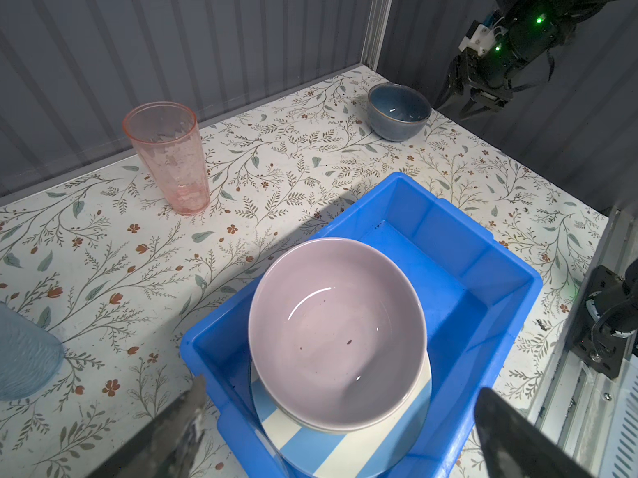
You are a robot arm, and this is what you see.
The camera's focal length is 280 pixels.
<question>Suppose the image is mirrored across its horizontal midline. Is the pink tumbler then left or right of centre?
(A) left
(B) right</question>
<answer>A</answer>
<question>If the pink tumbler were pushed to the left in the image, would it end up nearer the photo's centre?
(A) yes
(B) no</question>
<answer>B</answer>
